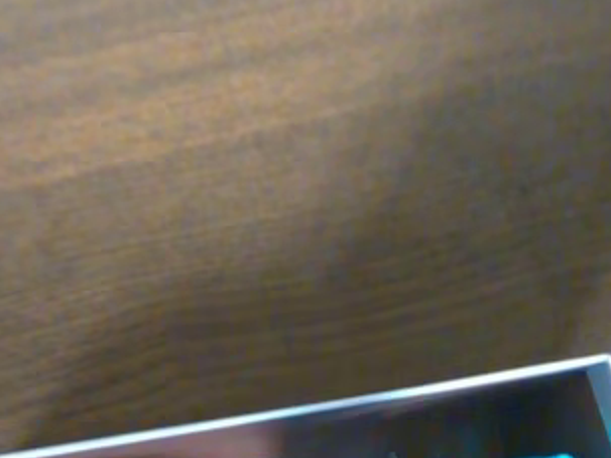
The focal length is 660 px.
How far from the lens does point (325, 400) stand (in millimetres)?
249

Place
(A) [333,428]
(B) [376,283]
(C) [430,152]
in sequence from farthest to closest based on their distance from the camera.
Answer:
1. (C) [430,152]
2. (B) [376,283]
3. (A) [333,428]

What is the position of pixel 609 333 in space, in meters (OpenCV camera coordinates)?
(0.123, 0.043, 0.264)

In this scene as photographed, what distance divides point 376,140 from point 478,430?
129 mm

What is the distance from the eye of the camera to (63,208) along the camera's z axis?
0.274 metres

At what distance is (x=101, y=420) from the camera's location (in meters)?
0.243

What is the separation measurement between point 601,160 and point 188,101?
0.609 ft

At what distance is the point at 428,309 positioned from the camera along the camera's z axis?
10.41 inches

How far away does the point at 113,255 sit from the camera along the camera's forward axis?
26.7 centimetres

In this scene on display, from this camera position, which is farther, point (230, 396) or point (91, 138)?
point (91, 138)

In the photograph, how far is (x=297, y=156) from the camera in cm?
28.8

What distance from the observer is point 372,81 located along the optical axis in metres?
0.303

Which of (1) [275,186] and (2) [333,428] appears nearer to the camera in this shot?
(2) [333,428]

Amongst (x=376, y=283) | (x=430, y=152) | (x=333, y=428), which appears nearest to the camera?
(x=333, y=428)

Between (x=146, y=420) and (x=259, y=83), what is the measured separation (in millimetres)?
154

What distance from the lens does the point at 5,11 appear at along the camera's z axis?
0.310 m

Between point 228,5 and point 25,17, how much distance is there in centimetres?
9.5

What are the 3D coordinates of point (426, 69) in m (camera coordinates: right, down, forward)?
(0.056, -0.073, 0.307)

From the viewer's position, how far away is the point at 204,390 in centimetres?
24.9

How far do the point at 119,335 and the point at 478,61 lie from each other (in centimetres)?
20.2

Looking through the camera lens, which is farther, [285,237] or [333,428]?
[285,237]

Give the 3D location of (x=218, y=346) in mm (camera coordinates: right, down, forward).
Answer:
(-34, 46, 255)
